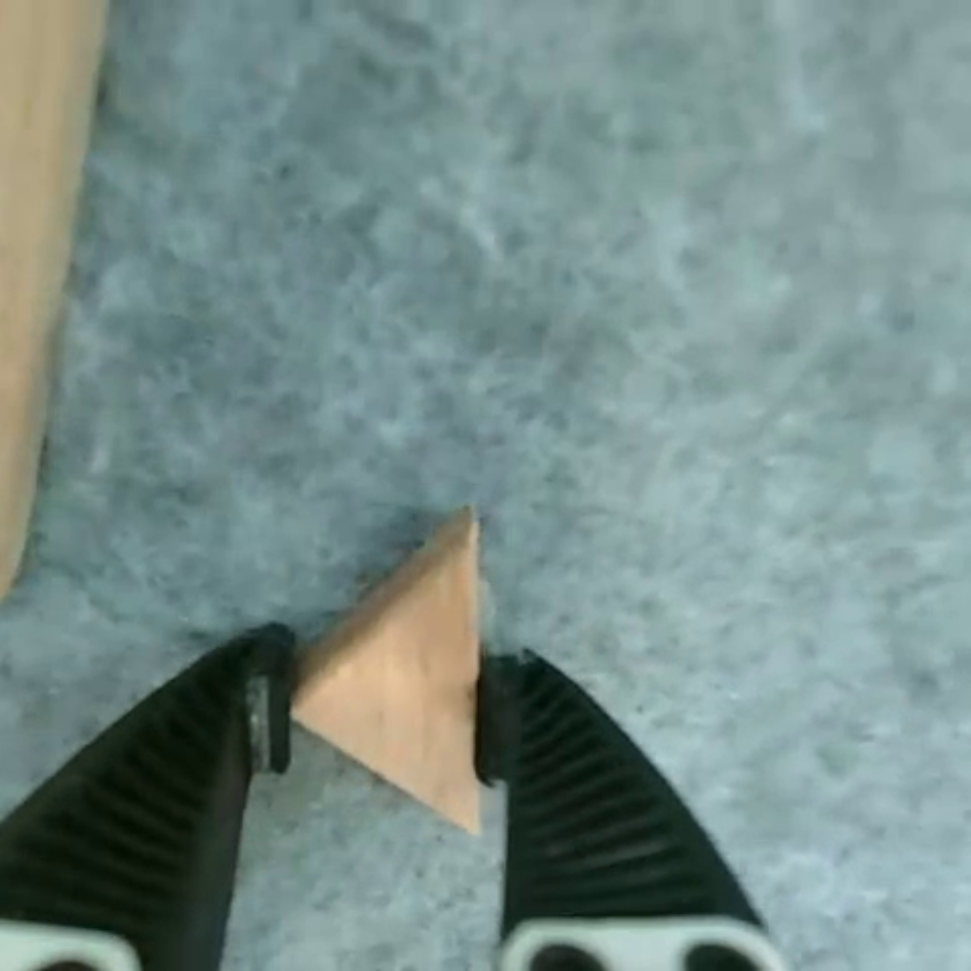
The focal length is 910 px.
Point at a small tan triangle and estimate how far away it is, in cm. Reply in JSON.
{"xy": [409, 648], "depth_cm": 10.1}
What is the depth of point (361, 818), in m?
0.126
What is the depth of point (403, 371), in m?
0.096
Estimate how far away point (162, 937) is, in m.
0.078
